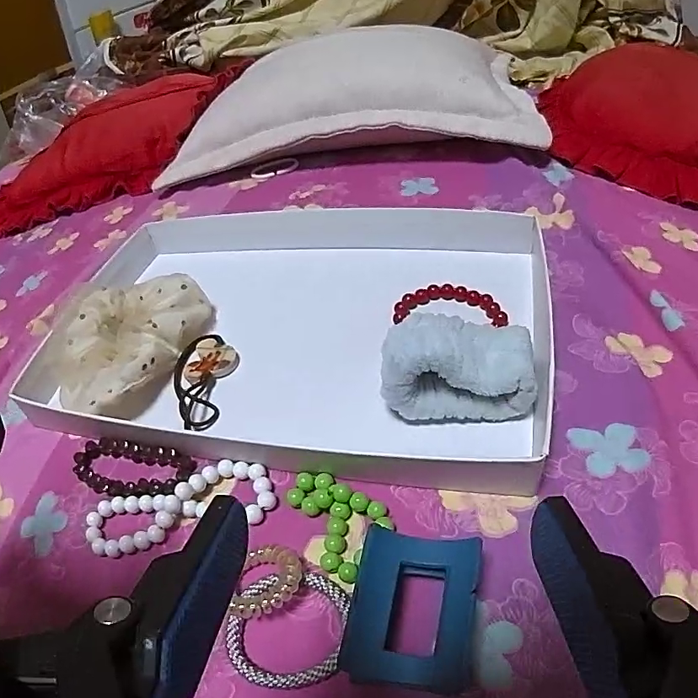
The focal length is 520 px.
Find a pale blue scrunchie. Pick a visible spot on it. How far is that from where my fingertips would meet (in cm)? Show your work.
Where the fingertips would meet: pixel (385, 516), depth ~ 12.9 cm
Pale blue scrunchie: pixel (461, 365), depth ~ 25.1 cm
Ahead = object depth - fingertip depth = 25.1 - 12.9 = 12.2 cm
Right of the fingertips ~ 3.8 cm
Down from the fingertips ~ -4.1 cm
Distance = sqrt(ahead**2 + right**2 + down**2) = sqrt(12.2**2 + 3.8**2 + (-4.1)**2) = 13.4 cm
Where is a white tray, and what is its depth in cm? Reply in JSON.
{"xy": [534, 475], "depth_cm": 22.2}
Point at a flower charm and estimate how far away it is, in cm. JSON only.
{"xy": [201, 378], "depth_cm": 30.6}
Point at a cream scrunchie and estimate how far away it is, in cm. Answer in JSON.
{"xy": [123, 349], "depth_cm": 30.5}
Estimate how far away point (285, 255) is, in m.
0.40
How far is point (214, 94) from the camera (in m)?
0.55
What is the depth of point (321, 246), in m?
0.40
